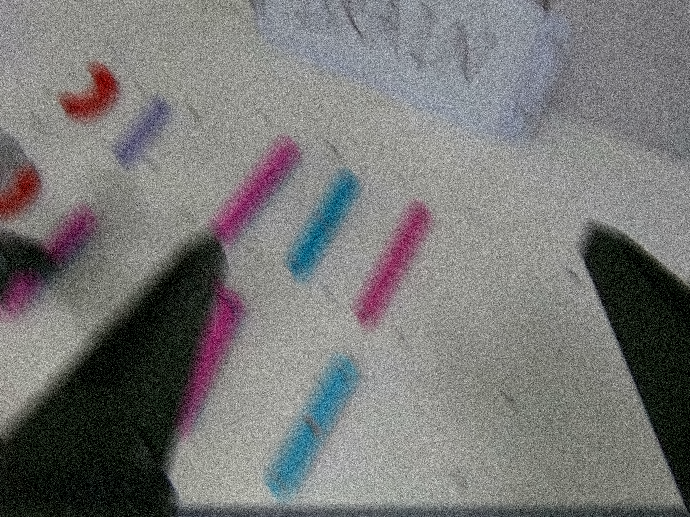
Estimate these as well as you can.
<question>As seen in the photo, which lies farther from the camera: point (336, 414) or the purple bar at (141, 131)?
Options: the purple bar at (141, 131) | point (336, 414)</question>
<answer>the purple bar at (141, 131)</answer>
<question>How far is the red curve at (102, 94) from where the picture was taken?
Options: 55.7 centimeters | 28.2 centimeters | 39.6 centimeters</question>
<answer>55.7 centimeters</answer>
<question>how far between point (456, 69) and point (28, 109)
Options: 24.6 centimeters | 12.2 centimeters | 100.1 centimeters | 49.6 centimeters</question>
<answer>49.6 centimeters</answer>
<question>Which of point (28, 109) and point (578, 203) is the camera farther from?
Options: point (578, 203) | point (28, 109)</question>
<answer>point (28, 109)</answer>
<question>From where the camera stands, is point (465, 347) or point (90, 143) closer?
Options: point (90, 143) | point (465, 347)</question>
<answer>point (465, 347)</answer>
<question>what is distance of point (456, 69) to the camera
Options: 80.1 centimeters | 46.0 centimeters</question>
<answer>46.0 centimeters</answer>
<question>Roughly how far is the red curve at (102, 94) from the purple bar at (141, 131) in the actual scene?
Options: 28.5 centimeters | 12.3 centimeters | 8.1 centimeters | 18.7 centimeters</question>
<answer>8.1 centimeters</answer>
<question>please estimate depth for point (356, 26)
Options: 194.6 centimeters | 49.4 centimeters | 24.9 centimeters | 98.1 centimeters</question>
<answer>49.4 centimeters</answer>
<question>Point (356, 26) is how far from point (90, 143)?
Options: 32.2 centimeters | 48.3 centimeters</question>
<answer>32.2 centimeters</answer>
